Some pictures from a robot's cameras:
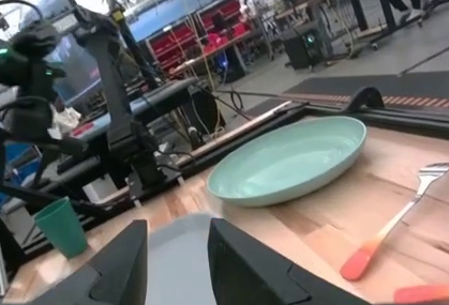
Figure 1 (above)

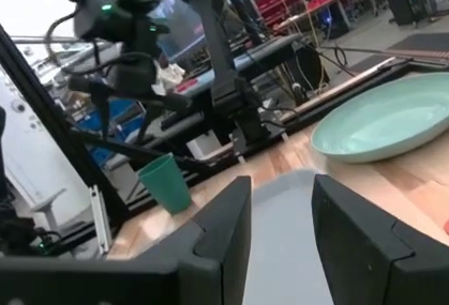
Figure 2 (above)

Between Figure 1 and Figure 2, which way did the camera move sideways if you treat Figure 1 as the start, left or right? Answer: left
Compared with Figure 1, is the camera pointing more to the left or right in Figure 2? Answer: left
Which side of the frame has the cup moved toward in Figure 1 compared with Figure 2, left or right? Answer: left
